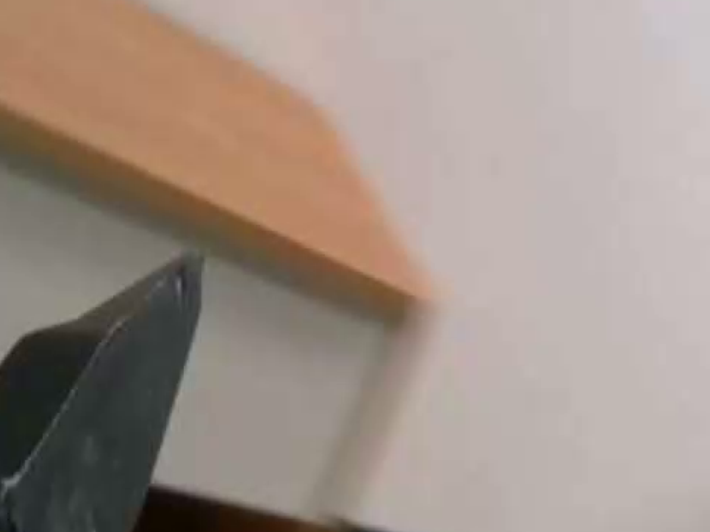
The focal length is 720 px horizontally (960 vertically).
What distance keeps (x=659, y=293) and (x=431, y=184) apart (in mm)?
395

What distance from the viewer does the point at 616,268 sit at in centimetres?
97.0

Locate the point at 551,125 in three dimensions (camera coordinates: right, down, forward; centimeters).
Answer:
(24.5, -13.0, 86.7)

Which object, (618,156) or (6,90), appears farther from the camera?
(618,156)

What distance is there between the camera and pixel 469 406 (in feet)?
3.243

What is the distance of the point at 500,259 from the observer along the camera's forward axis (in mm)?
915

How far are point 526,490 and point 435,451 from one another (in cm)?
17.6

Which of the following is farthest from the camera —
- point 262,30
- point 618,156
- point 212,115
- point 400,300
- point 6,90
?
point 618,156

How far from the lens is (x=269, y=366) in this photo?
0.486 m

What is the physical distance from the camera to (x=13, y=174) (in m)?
0.400

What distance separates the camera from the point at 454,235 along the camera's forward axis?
2.911 feet

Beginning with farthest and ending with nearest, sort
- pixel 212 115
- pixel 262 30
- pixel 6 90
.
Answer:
pixel 262 30, pixel 212 115, pixel 6 90

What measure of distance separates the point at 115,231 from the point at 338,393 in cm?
17.1

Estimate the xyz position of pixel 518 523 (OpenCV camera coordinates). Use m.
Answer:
(0.256, 0.301, 1.097)

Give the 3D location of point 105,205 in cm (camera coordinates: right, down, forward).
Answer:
(-13.7, -2.6, 41.7)

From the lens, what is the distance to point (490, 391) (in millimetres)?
989

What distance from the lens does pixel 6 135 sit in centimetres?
38.7

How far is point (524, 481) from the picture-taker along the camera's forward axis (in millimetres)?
1070

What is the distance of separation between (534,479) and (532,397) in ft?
0.393

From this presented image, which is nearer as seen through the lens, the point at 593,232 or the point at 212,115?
the point at 212,115

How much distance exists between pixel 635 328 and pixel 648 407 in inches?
5.00

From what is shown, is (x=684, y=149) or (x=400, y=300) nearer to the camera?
(x=400, y=300)

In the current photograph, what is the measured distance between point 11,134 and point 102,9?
0.261 meters
